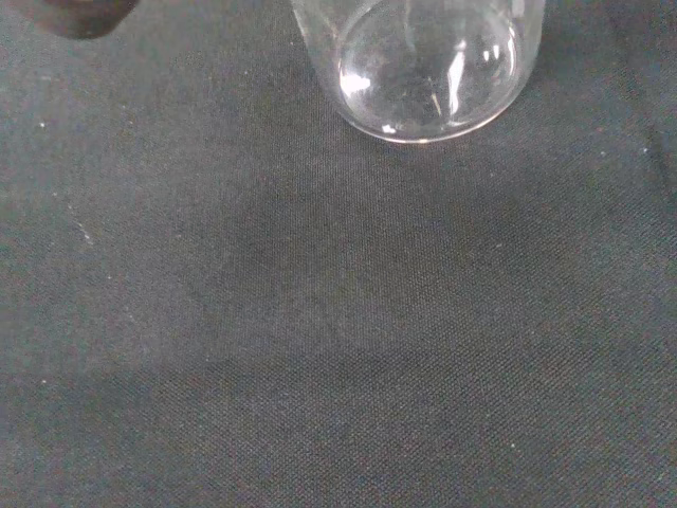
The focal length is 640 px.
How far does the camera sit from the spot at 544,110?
about 179 mm

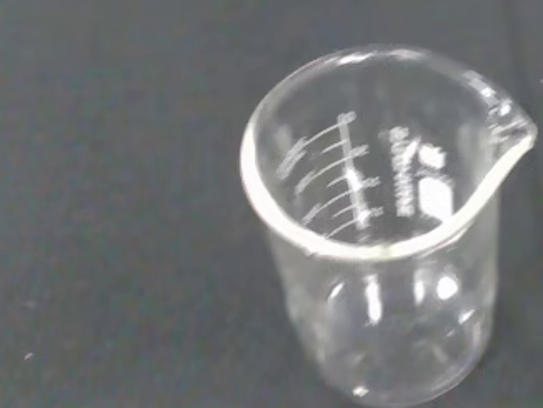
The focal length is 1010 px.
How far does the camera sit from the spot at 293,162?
about 286 mm

